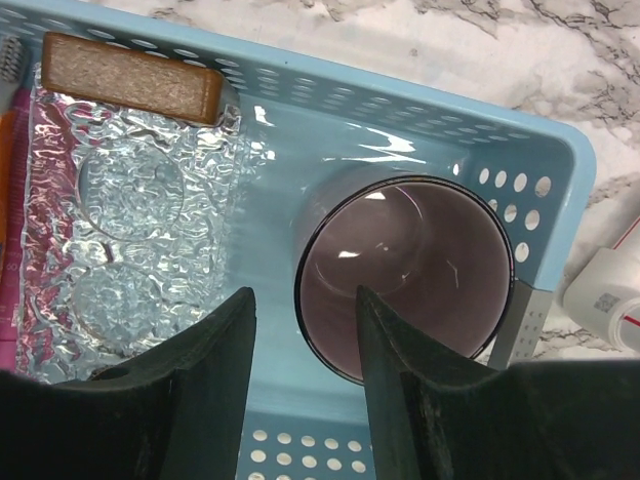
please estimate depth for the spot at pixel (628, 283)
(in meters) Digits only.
0.226
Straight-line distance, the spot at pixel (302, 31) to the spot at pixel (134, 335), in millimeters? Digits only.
171
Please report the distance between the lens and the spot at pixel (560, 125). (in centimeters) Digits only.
15.1
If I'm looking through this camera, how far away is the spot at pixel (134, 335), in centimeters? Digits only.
16.9
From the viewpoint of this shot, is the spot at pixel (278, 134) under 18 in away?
yes
